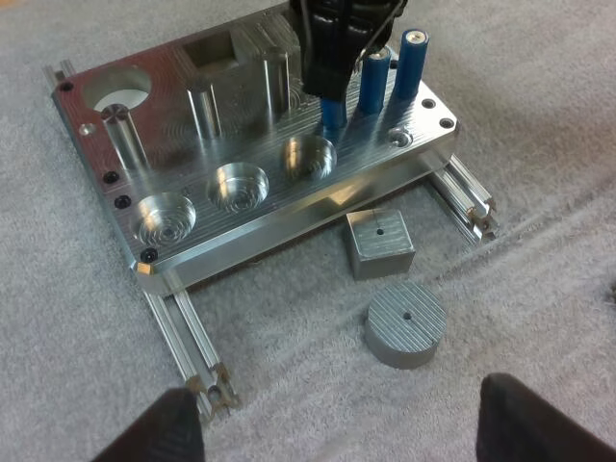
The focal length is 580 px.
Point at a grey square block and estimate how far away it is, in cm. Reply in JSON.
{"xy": [380, 243], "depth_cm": 39.4}
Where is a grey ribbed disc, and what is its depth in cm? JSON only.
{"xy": [404, 322], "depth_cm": 36.5}
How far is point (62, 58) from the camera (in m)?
0.525
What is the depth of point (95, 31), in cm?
54.5
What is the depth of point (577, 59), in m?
0.534
